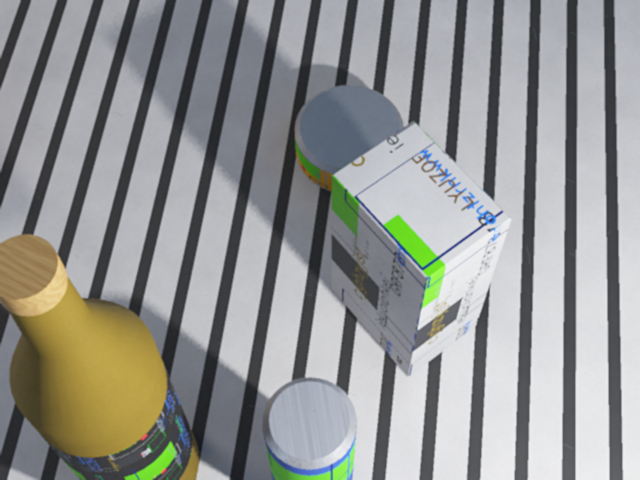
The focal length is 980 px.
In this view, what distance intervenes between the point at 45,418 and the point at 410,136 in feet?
0.888

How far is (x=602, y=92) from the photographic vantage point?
0.813m

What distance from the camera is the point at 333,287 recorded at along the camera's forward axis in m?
0.724

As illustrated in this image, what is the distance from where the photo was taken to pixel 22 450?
675 millimetres

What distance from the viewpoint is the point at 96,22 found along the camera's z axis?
85.3 cm

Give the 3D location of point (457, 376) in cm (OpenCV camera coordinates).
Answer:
(9.8, 9.7, 69.7)

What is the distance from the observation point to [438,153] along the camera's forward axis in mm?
595

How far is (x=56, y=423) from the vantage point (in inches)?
18.99

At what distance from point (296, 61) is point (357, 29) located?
0.063 m

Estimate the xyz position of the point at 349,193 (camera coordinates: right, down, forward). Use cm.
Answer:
(1.8, -2.8, 58.2)

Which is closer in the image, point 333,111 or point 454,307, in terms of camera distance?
point 454,307

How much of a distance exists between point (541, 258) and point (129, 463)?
0.355m

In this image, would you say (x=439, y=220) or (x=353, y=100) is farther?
(x=353, y=100)

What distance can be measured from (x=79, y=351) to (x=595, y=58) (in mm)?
549

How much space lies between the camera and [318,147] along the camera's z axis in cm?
74.8

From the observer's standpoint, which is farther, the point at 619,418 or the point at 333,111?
the point at 333,111

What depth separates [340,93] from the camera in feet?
2.531

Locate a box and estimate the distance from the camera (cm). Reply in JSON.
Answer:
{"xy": [413, 246], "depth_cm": 56.5}
